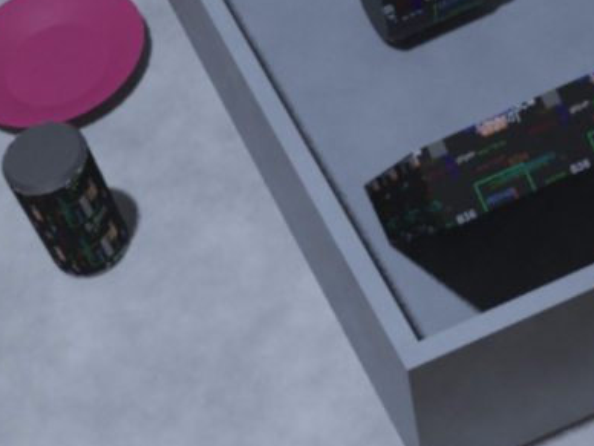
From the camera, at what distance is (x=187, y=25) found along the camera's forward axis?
103.2cm

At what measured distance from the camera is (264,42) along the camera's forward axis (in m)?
1.056

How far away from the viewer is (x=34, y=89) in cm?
106.7

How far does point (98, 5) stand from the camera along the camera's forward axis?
3.613 feet

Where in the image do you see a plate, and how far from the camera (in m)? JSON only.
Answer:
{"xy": [51, 52], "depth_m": 1.090}

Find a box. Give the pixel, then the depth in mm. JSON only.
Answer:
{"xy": [585, 121], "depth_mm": 729}

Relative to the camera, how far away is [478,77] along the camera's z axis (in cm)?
99.6

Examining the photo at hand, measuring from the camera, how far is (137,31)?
1.065m

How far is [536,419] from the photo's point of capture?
0.791m

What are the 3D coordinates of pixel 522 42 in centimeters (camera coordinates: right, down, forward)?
(18.3, -14.7, 100.9)

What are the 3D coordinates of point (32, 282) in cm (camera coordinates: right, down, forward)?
(-21.3, 4.8, 95.2)

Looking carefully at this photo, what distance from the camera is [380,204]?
88.3 centimetres

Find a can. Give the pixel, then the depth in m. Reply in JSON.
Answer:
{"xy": [65, 198], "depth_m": 0.862}
